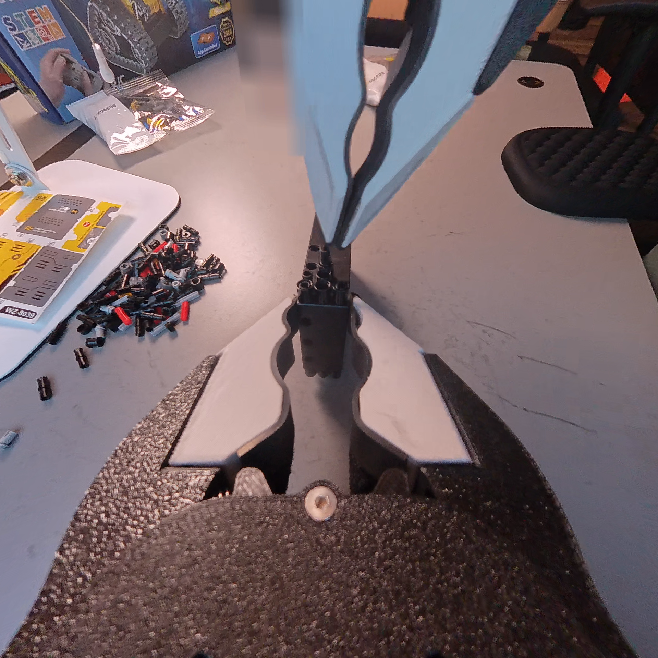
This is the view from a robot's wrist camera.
Seen from the camera, the spot at (x=646, y=286) lies at a depth of 22.2 cm.
Looking at the spot at (x=335, y=188) and the spot at (x=39, y=335), what sits nearer the lens is the spot at (x=335, y=188).
The estimated depth of the spot at (x=183, y=267) from the camera is 22.6 cm.
The nearer to the camera, of the spot at (x=427, y=37) and the spot at (x=647, y=124), is the spot at (x=427, y=37).
